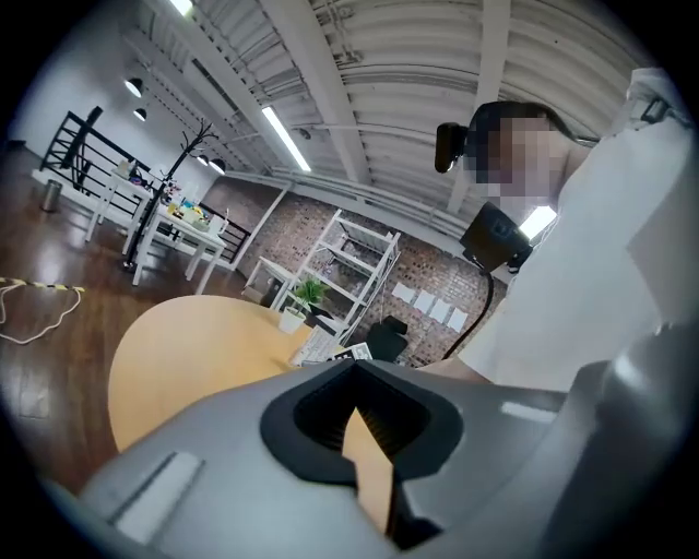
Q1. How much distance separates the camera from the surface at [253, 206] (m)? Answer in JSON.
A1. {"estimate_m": 3.67}

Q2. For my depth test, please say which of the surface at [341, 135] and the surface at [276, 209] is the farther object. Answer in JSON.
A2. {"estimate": "surface at [276, 209]"}

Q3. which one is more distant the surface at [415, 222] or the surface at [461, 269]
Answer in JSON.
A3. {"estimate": "surface at [415, 222]"}

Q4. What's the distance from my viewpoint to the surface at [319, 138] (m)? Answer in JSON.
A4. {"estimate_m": 2.23}

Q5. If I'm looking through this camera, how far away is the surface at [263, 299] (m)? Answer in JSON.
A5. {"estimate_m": 2.32}

